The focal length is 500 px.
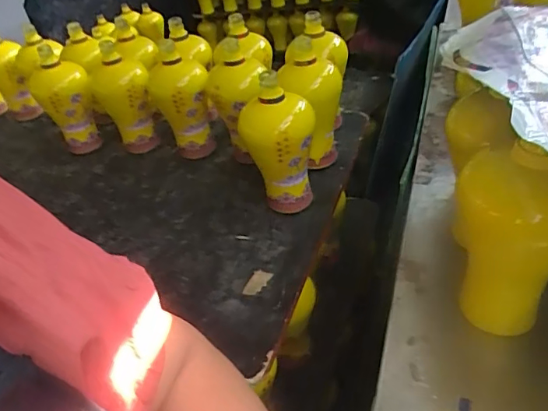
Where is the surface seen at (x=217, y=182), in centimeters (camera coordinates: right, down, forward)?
(-9.1, -3.7, 80.9)

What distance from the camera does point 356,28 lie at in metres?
1.49

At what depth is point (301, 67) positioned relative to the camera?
721 mm

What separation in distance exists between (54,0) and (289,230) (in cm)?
153.3

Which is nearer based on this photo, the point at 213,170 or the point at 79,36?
the point at 213,170

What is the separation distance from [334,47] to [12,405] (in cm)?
67.2

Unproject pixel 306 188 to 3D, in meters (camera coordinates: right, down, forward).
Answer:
(0.048, -0.025, 0.735)

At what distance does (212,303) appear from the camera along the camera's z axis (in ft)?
2.04

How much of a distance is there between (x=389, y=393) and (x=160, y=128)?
0.71 metres

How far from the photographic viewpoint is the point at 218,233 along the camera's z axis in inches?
28.74

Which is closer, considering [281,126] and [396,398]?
[396,398]

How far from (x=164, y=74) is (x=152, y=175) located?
181 millimetres

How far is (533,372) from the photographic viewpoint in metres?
0.43

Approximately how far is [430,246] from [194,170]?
17.31 inches

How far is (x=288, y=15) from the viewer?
5.539ft

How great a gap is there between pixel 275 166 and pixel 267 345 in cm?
23.6

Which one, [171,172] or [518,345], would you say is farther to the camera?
[171,172]

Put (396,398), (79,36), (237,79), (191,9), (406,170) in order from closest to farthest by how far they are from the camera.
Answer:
(396,398) → (406,170) → (237,79) → (79,36) → (191,9)

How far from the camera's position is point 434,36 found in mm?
861

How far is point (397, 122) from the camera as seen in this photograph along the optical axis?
1.29 metres

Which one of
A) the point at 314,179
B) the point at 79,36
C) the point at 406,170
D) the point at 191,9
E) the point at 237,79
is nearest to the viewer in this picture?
the point at 406,170

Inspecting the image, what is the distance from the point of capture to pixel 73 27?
3.042ft

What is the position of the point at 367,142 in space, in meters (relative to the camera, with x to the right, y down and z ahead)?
(0.267, -0.180, 1.433)
